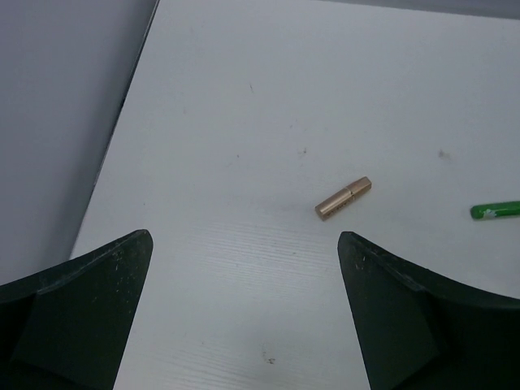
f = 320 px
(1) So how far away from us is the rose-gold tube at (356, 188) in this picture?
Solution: 16.2 in
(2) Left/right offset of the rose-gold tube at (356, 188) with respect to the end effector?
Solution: right: 5.3 in
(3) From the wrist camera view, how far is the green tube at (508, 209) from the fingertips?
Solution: 15.8 in
